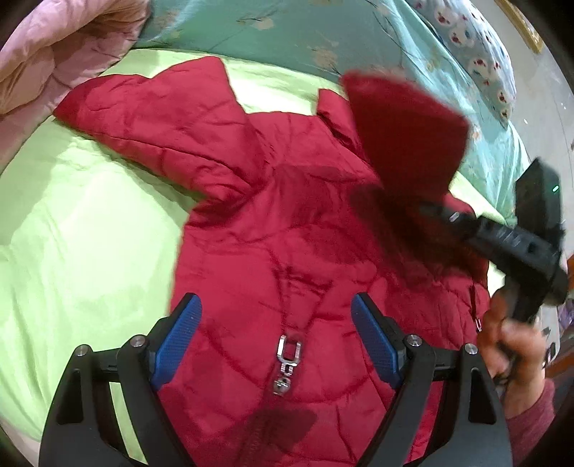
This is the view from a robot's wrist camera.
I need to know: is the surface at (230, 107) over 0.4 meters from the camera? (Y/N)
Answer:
N
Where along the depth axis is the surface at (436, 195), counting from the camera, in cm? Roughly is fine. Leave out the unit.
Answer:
16
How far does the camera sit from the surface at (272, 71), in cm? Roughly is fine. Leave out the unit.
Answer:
35
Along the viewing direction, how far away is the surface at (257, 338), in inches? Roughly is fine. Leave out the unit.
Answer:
6
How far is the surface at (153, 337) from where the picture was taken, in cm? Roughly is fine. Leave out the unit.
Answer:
7
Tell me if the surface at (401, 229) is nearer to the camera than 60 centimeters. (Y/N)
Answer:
Y
